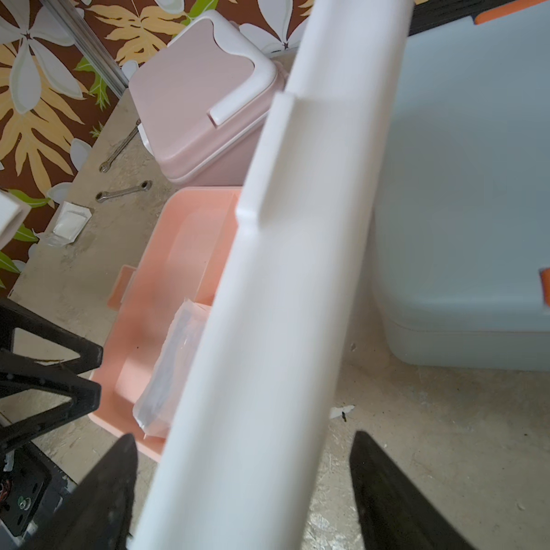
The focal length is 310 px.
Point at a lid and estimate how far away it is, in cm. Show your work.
Pixel: (195, 88)
Endpoints: (148, 139), (253, 45)
Apparent span = √((253 − 148)² + (139 − 45)²) = 141 px
True span ≈ 14.6 cm
Distance = focal length × true span / apparent span = 310 × 14.6 / 141 = 32.1 cm
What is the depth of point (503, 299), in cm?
14.8
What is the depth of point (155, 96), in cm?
37.6
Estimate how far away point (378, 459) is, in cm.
8.0
